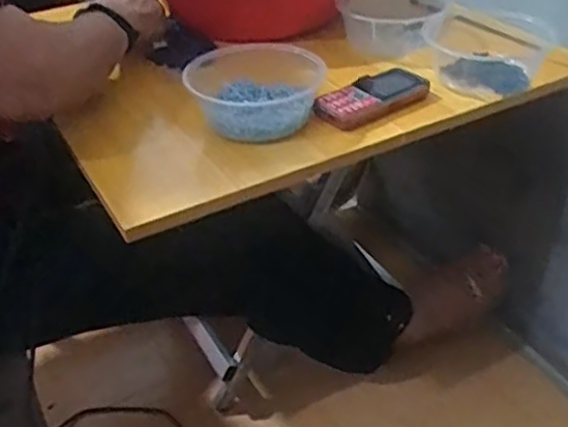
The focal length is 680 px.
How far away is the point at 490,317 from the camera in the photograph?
3.470 feet

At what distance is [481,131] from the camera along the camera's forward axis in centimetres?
119.7

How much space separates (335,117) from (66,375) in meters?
0.682

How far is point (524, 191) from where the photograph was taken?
112.2cm

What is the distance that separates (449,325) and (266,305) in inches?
11.88

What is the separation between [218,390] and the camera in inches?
39.70

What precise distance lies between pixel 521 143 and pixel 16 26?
83.2cm

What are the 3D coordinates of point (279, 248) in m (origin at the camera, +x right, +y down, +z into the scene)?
(-0.005, 0.046, 0.908)

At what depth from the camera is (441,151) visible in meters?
1.263

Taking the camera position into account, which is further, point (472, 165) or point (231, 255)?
point (472, 165)

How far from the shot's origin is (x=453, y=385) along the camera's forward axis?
101.7cm

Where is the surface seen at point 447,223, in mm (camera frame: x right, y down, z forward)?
(309, 19, 1281)

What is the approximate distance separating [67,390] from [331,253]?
1.606ft

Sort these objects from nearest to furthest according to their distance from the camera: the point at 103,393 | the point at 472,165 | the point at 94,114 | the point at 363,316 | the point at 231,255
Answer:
the point at 94,114
the point at 231,255
the point at 363,316
the point at 103,393
the point at 472,165

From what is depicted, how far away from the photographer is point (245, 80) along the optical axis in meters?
0.751

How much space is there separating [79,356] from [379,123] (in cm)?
68.9

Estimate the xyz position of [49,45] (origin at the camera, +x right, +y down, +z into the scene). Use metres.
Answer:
(-0.193, -0.138, 0.564)

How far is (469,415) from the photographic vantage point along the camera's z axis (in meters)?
0.949

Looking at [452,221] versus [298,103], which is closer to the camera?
[298,103]

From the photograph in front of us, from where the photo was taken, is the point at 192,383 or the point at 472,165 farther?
the point at 472,165

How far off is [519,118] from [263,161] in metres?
0.596

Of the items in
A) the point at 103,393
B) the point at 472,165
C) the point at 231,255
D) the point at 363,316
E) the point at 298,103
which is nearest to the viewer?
the point at 298,103

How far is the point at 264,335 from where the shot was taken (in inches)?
37.81
